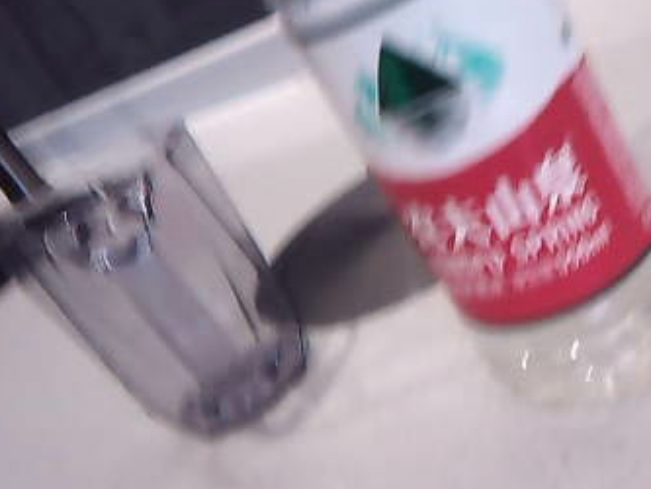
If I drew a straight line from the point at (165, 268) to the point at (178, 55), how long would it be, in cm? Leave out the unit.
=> 63.8
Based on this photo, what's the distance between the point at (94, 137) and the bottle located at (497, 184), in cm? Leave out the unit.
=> 86.2
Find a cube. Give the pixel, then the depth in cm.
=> no cube visible
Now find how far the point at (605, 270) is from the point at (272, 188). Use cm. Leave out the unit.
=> 43.6
